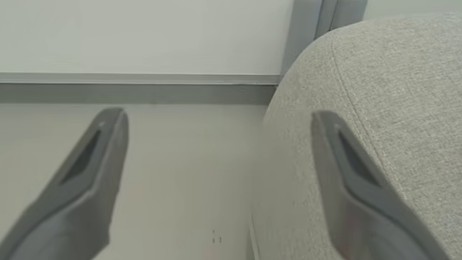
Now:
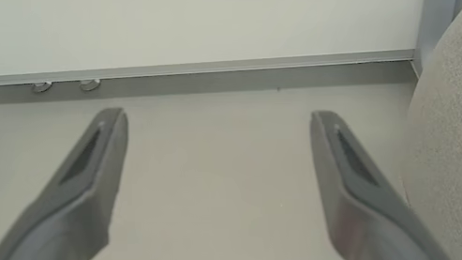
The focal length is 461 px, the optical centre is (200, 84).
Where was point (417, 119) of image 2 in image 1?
[261, 146]
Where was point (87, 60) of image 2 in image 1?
out of view
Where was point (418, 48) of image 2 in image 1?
[281, 75]
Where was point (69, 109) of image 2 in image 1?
out of view
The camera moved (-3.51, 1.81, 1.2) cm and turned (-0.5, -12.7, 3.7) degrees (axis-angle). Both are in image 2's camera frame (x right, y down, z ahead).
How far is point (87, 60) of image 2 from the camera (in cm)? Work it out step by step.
Match in image 1: out of view, so can't triangulate
Depth ≈ 75.3 cm
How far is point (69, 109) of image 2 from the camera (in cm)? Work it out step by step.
Match in image 1: out of view, so can't triangulate
Depth ≈ 82.0 cm
